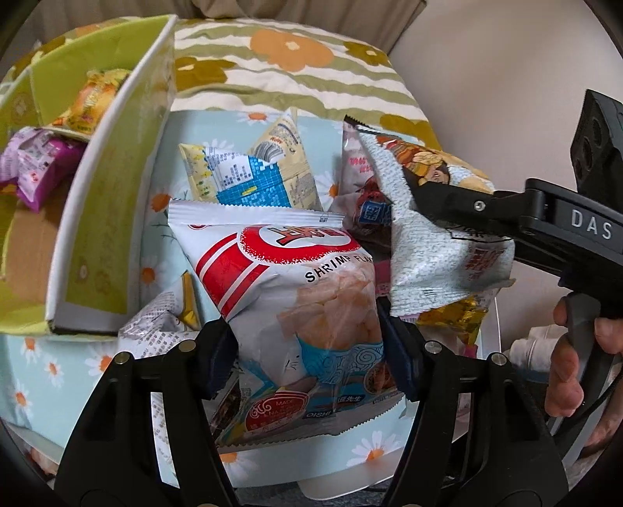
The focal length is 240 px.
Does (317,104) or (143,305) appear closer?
(143,305)

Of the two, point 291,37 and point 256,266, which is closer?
point 256,266

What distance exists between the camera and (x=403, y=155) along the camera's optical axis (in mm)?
113

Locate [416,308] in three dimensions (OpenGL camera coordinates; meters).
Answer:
(0.045, -0.029, -0.092)

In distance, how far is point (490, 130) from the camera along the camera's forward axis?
0.606 metres

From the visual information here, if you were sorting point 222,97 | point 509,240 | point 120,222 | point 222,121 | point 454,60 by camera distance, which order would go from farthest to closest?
point 454,60, point 222,97, point 222,121, point 120,222, point 509,240

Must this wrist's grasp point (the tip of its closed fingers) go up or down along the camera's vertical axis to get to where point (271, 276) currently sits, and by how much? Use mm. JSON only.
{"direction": "up", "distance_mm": 22}

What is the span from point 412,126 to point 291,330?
736 mm

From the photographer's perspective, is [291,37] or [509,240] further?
[291,37]

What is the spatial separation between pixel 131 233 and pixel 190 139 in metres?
0.133

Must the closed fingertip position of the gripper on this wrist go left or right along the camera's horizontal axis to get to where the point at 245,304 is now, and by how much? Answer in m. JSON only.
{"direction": "left", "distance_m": 0.024}

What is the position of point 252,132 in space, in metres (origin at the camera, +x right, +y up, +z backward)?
(-0.067, 0.127, -0.254)

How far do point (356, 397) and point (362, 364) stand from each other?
27 millimetres

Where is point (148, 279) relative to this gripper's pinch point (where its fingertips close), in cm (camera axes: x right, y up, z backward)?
(-13.7, 0.3, -3.6)

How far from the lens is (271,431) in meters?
0.088

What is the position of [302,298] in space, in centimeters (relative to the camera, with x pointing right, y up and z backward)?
(-0.3, -2.1, -8.7)

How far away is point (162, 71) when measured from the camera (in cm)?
16.0

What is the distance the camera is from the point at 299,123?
281mm

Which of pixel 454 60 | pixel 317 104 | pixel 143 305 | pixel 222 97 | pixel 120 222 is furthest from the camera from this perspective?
pixel 454 60

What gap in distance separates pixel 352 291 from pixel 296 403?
0.182 feet

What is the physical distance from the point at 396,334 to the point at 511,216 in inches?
2.73

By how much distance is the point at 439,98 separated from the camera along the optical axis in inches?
32.14

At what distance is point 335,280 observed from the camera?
0.093 metres

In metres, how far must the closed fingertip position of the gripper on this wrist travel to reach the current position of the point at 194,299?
0.102

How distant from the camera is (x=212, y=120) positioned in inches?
9.79

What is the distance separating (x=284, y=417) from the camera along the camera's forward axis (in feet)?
0.285

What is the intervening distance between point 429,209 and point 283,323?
7.8cm
